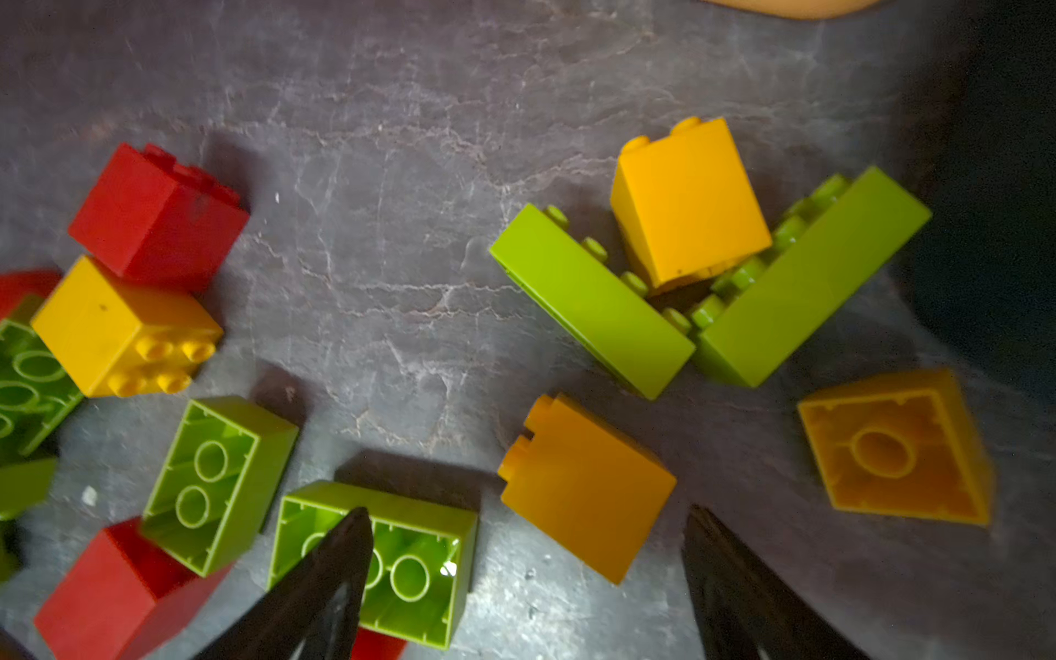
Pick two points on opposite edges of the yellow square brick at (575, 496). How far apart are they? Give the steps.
Actual size ≈ 3.4 cm
Opposite edges: (549, 536), (618, 431)
Apparent size = sqrt((618 - 549)^2 + (536 - 431)^2) = 126 px
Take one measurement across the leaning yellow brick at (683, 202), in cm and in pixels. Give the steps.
Actual size ≈ 4.1 cm
Opposite edges: (659, 139), (712, 275)
Apparent size = sqrt((712 - 659)^2 + (275 - 139)^2) = 146 px
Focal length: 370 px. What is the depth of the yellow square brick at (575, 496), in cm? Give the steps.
Distance from the camera = focal length * actual size / apparent size = 370 * 3.4 / 126 = 10.0 cm
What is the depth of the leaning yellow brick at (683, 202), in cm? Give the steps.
Distance from the camera = focal length * actual size / apparent size = 370 * 4.1 / 146 = 10.4 cm
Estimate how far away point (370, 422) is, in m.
0.147
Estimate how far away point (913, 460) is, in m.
0.101
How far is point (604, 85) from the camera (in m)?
0.148
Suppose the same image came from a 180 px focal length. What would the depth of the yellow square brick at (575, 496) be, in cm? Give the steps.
Distance from the camera = focal length * actual size / apparent size = 180 * 3.4 / 126 = 4.9 cm
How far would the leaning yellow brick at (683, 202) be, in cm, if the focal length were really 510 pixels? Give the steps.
Distance from the camera = focal length * actual size / apparent size = 510 * 4.1 / 146 = 14.3 cm
